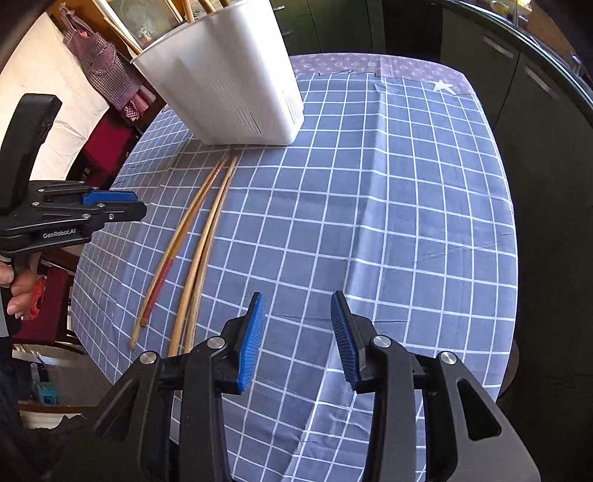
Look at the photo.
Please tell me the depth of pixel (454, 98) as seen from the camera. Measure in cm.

19.7 cm.

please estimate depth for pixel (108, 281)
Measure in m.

0.237 m.

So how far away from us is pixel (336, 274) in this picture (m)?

0.167 m.

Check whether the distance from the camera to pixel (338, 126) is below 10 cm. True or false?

False.

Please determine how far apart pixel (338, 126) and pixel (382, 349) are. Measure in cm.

22.0 cm.

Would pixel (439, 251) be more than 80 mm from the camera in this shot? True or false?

True.

